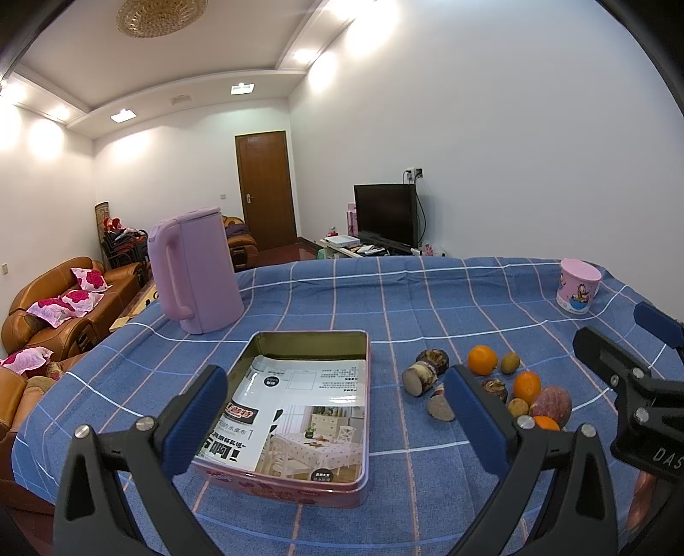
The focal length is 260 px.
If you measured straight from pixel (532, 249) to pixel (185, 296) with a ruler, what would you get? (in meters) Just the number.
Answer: 1.384
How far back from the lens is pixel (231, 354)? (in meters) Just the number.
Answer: 0.361
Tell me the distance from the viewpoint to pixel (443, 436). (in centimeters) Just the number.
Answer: 20.6
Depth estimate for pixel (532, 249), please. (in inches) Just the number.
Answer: 39.5
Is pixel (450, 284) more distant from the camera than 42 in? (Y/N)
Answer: N
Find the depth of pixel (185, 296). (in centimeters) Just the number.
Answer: 39.9
